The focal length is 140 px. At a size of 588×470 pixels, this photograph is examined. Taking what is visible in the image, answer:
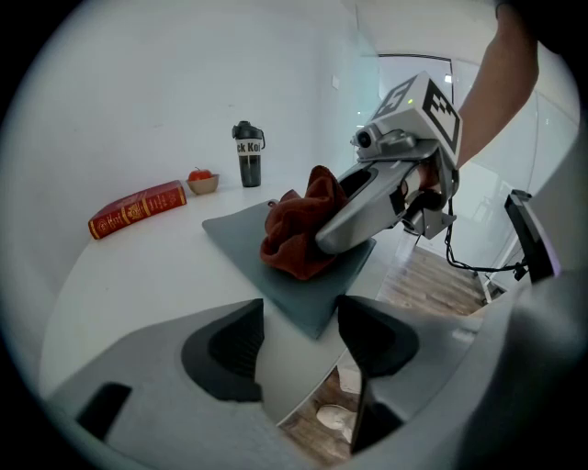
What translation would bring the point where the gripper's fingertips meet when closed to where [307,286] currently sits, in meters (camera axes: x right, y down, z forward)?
(0.002, -0.005, 0.010)

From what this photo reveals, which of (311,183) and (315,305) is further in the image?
(311,183)

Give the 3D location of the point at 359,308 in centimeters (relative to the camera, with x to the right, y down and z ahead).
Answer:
(3.4, 4.1, 6.6)

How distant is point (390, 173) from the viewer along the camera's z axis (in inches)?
3.54

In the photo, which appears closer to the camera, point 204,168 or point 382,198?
point 382,198

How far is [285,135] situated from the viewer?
0.631 metres

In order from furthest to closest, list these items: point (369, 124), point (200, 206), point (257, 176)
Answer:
point (257, 176) → point (200, 206) → point (369, 124)

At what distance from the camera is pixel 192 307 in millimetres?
102

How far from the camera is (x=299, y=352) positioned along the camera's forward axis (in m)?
0.080

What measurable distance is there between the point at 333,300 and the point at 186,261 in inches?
7.07

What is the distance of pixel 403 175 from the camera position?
0.265ft

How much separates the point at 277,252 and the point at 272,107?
0.739 metres

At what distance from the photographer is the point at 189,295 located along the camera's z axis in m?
0.112

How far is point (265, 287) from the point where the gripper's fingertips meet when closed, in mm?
38

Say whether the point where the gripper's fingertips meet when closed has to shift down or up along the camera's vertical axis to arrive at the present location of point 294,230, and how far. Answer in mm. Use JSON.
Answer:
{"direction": "up", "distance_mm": 56}

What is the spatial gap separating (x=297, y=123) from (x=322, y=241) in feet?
2.696

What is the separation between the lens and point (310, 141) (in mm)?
768

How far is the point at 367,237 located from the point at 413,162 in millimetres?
69

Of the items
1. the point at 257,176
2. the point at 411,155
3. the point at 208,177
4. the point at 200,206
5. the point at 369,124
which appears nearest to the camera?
the point at 411,155

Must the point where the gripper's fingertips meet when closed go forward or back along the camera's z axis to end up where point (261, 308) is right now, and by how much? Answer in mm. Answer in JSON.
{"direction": "back", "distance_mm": 27}

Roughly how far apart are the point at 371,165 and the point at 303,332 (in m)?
0.165

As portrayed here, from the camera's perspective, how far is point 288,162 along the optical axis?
2.364 feet

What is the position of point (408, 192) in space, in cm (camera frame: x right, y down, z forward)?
(9.0, -3.3, 9.2)

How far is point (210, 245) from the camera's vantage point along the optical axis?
180 mm

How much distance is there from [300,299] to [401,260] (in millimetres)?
1714

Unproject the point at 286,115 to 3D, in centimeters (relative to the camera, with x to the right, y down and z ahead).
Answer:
(-5.4, -60.9, 58.2)
